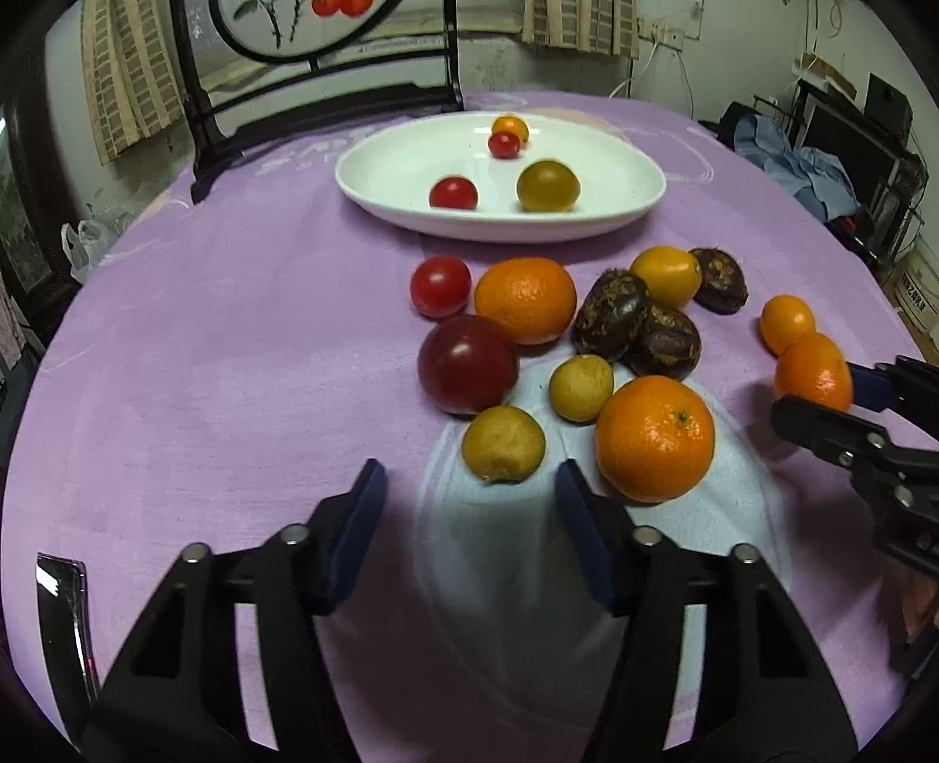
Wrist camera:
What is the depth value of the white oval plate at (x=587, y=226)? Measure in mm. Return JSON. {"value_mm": 177}
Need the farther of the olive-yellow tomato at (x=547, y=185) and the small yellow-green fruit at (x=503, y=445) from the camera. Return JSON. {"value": "olive-yellow tomato"}
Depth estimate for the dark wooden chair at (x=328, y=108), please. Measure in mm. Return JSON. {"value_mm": 345}
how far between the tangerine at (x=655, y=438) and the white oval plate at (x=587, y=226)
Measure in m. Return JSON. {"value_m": 0.125}
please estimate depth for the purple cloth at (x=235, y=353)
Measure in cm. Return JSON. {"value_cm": 16.5}
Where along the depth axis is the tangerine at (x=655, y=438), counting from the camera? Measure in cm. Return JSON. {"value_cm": 10.1}
